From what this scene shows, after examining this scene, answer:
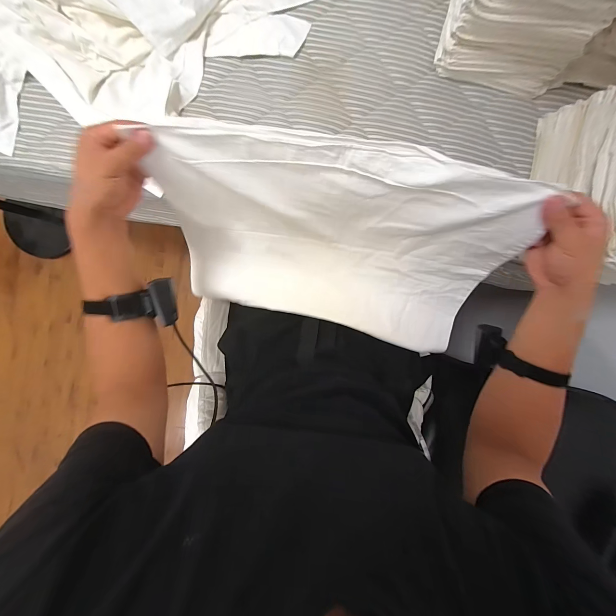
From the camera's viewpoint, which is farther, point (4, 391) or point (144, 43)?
point (4, 391)

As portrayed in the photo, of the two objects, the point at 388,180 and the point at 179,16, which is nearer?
the point at 388,180

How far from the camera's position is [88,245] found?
0.355 m

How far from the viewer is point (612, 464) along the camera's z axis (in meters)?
0.519

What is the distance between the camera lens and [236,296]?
559 millimetres

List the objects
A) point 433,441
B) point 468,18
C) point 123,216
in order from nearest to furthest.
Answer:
point 123,216
point 468,18
point 433,441

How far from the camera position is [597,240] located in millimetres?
330

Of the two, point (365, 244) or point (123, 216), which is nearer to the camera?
point (123, 216)

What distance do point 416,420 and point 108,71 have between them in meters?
0.907

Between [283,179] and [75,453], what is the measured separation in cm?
40.2

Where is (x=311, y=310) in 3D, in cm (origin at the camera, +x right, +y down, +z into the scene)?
(0.6, 0.4, 53.7)

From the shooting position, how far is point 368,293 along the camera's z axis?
531 millimetres

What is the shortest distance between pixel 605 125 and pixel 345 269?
1.430 feet

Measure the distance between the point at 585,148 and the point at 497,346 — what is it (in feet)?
1.110

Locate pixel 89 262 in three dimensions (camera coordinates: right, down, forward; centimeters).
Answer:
(-28.2, -5.9, 36.2)

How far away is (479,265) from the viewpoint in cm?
45.6

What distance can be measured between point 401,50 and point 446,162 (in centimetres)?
34.5

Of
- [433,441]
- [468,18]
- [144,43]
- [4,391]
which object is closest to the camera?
[468,18]

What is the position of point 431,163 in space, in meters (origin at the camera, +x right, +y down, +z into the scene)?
(0.155, -0.180, 0.350)

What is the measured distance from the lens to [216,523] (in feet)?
0.653

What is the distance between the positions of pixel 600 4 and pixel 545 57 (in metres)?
0.076

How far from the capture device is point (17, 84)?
0.502 metres

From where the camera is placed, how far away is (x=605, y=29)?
16.48 inches
